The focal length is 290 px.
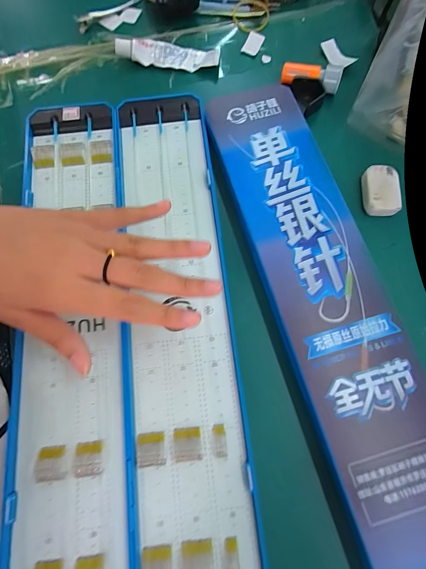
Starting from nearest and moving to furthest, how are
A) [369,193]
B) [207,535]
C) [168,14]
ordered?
[207,535] < [369,193] < [168,14]

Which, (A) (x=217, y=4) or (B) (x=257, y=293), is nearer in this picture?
(B) (x=257, y=293)

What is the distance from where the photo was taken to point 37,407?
0.22 metres

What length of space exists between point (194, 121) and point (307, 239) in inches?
6.76

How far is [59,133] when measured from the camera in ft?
0.96

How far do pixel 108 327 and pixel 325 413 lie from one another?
0.18 metres

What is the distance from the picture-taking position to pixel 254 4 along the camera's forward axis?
13.63 inches

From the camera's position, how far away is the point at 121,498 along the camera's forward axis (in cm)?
20.2

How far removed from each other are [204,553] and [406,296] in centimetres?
24.8

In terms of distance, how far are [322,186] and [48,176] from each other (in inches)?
10.21

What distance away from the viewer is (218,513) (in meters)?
0.20

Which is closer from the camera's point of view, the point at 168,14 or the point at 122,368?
the point at 122,368

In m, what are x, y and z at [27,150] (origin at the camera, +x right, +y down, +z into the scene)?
(-0.183, -0.132, 0.284)

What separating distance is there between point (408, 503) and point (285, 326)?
0.13m

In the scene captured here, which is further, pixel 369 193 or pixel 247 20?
pixel 247 20

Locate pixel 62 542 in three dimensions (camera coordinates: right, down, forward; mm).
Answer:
(-104, 177, 198)

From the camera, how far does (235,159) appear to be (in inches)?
10.33

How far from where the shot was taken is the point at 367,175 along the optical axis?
0.27 metres

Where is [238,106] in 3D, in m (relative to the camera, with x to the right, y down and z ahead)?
(0.025, -0.174, 0.281)

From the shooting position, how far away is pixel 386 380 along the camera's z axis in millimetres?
207

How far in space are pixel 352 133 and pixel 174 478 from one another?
0.36 meters

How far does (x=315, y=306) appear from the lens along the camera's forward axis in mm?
223

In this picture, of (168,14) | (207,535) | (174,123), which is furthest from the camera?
(168,14)
